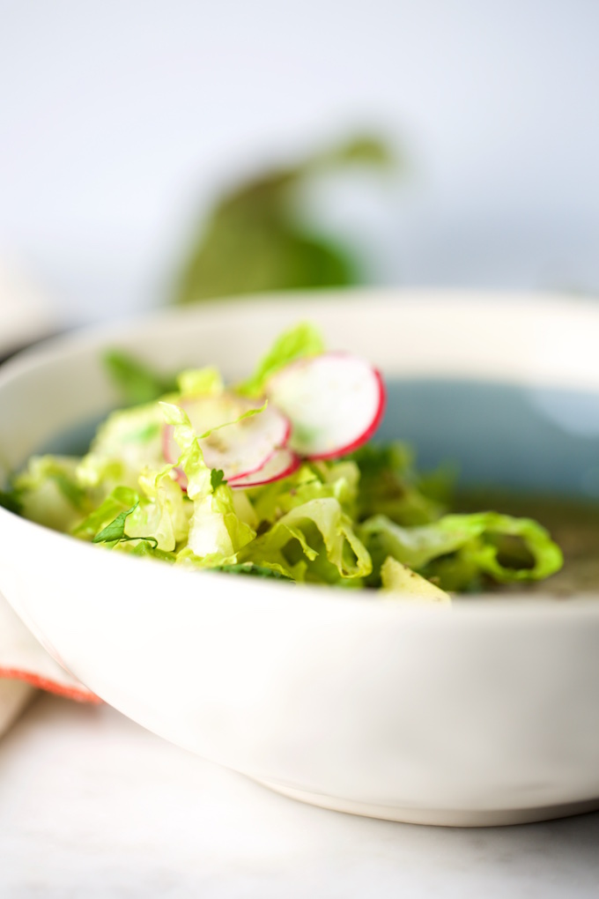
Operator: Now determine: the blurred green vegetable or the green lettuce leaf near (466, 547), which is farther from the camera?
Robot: blurred green vegetable
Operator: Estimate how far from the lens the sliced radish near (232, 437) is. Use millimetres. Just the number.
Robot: 300
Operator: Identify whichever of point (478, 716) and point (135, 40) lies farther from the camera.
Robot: point (135, 40)
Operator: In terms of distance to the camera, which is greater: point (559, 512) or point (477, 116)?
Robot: point (477, 116)
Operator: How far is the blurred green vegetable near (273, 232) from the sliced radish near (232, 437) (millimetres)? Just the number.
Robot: 266
